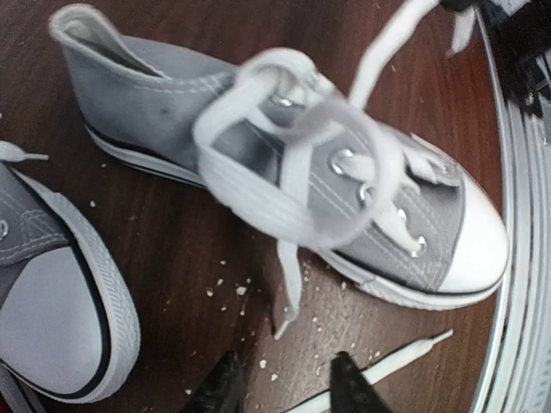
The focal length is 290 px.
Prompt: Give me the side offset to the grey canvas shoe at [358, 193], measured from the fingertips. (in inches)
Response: 1.0 right

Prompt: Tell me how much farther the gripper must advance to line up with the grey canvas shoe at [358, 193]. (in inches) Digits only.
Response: 1.4

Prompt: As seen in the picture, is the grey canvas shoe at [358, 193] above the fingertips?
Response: yes

